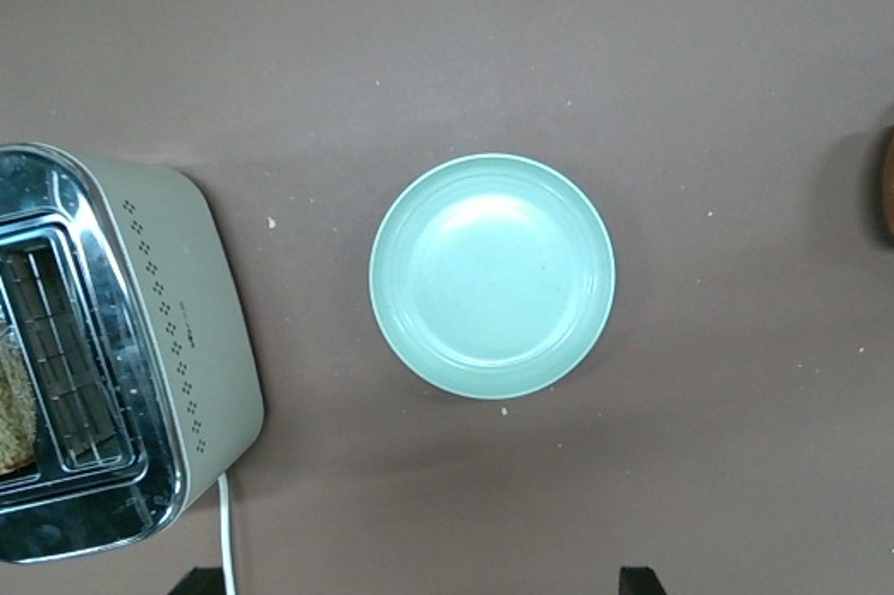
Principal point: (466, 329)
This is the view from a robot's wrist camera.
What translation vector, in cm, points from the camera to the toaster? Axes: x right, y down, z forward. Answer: -21.3, -4.1, 37.7
